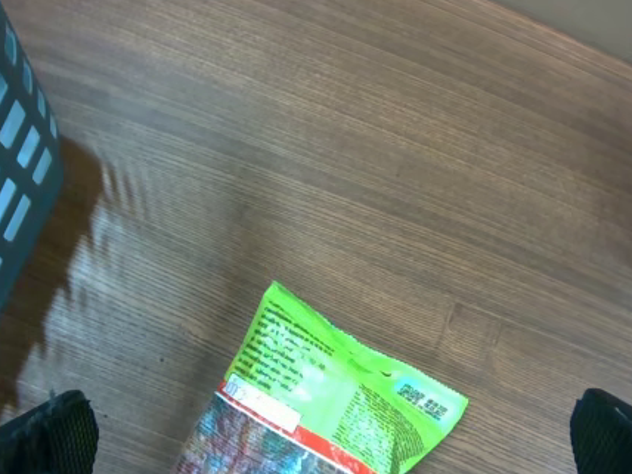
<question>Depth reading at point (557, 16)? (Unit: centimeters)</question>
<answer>Roughly 43.1cm.</answer>
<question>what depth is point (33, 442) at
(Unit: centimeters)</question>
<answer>Roughly 7.7cm.</answer>
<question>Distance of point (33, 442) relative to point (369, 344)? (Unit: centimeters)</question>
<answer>Roughly 26.2cm.</answer>
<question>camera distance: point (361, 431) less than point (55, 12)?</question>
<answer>Yes.</answer>
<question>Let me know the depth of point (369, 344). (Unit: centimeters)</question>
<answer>Roughly 32.3cm.</answer>
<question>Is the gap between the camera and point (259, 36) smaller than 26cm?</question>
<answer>No.</answer>
